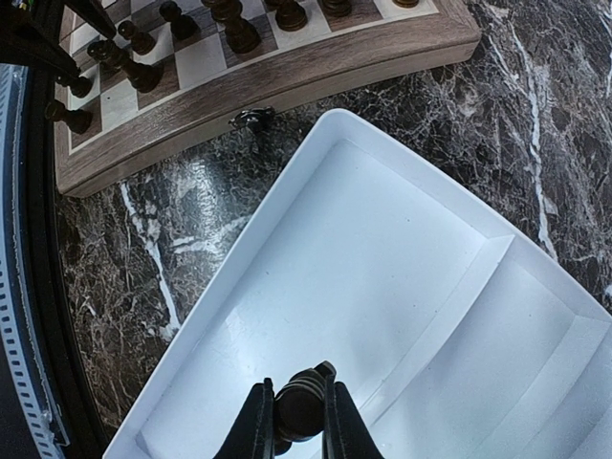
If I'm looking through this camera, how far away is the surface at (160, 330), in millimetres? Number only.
191
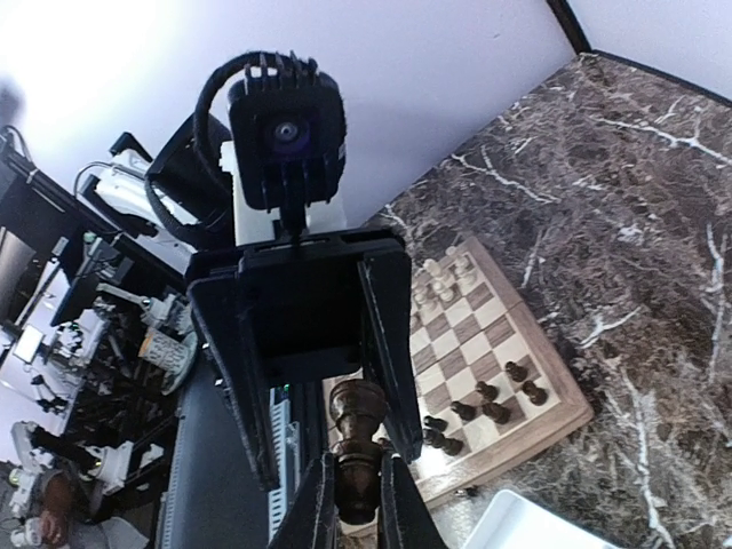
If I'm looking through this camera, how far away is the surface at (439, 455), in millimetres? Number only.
354
